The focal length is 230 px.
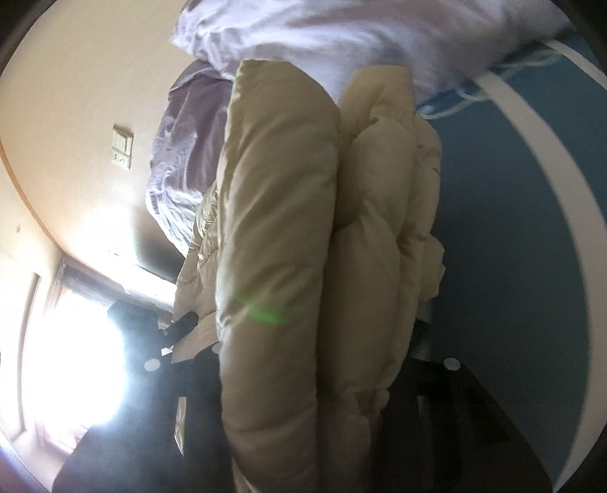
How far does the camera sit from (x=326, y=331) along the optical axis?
0.199ft

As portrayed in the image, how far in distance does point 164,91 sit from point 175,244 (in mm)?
427

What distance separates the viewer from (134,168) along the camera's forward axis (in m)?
0.594

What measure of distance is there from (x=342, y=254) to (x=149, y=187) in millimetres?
625

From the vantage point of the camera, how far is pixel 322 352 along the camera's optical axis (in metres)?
0.060

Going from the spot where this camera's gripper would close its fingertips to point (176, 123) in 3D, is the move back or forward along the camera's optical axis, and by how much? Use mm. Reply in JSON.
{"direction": "forward", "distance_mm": 225}

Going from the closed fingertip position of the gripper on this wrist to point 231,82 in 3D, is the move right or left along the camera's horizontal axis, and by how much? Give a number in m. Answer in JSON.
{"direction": "left", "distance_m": 0.125}

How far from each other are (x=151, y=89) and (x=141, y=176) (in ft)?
1.173

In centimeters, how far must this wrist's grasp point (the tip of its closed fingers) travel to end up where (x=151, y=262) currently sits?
135.1

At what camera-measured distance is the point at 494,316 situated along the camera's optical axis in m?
0.095

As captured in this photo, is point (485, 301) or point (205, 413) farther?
point (485, 301)

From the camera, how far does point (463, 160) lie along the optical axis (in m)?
0.148

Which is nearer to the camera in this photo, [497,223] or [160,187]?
[497,223]

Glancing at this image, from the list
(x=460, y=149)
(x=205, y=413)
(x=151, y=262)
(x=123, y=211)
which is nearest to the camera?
(x=205, y=413)

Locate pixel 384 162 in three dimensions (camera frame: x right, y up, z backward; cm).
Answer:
(2.4, 2.5, -6.4)

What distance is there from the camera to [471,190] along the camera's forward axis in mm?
136

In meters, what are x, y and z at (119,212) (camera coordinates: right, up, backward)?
(-0.858, 0.155, -0.839)

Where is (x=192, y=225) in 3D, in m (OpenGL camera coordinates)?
(-0.257, 0.047, -0.500)

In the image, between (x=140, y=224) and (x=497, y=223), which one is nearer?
(x=497, y=223)

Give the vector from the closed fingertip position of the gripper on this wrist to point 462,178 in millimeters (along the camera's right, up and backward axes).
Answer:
(124, 89, -16)

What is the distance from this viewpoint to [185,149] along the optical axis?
0.388 metres

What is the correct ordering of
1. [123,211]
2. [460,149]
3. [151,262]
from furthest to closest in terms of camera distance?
[151,262] → [123,211] → [460,149]

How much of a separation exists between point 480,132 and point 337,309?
0.199 m

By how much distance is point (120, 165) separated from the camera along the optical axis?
0.587 meters

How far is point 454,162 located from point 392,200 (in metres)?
0.148

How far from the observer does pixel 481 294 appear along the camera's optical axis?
0.354 feet

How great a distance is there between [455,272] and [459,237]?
2.5 cm
